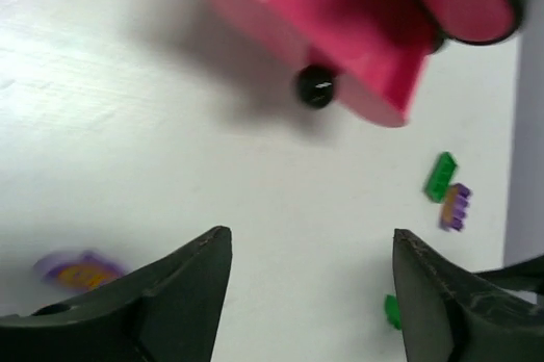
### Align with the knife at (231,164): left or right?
Not visible

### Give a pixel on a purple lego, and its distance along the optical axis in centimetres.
(454,206), 55.5 cm

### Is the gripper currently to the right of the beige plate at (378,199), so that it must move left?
No beige plate visible

